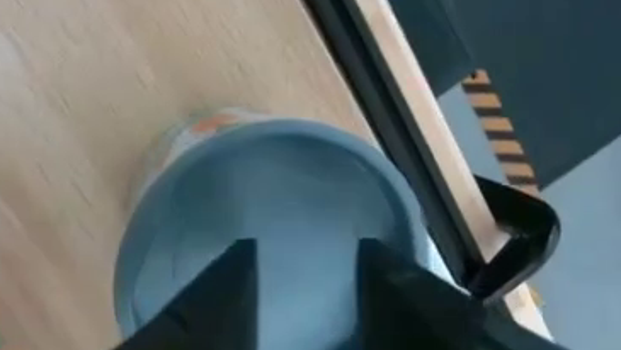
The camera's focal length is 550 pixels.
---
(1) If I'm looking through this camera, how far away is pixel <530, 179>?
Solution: Maybe 49.2 inches.
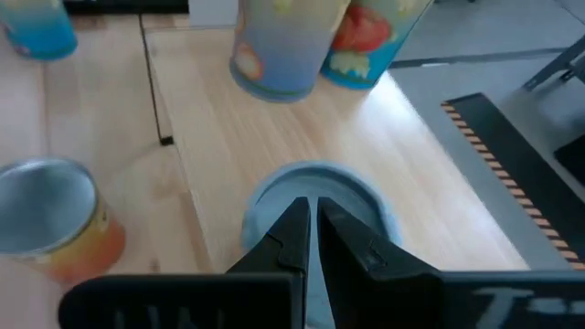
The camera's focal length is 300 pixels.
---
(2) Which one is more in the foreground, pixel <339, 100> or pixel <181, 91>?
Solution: I'd say pixel <181, 91>.
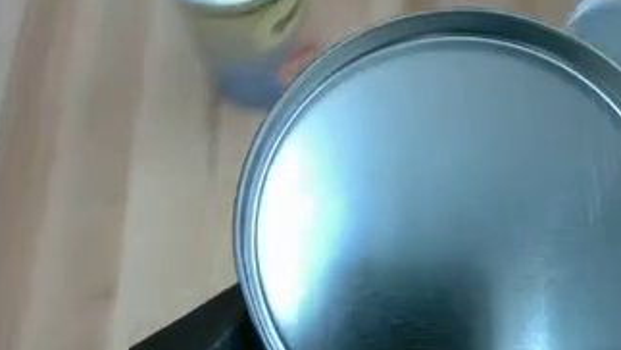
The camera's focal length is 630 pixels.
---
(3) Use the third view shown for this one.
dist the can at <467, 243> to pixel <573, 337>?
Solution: Roughly 0.8 inches.
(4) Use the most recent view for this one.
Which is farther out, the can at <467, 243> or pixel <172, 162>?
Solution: Pixel <172, 162> is further.
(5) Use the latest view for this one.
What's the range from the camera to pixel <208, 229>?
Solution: Close to 13.8 inches.
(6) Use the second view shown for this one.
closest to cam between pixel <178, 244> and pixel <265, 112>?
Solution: That would be pixel <265, 112>.
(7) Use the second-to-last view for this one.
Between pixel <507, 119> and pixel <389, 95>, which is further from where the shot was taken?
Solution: Pixel <507, 119> is further away.
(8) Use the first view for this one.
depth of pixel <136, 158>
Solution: Close to 6.3 inches.
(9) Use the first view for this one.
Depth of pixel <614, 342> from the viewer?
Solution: Approximately 56.7 inches.
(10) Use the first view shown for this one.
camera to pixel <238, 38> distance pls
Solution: 6.4 inches, roughly.
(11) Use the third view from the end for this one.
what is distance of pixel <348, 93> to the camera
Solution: I'd estimate 6.9 inches.
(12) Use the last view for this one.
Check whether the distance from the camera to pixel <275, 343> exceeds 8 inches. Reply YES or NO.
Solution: NO.
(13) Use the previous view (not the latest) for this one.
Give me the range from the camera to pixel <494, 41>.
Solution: Approximately 99.0 inches.
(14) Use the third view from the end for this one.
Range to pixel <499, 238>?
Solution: About 14.2 inches.
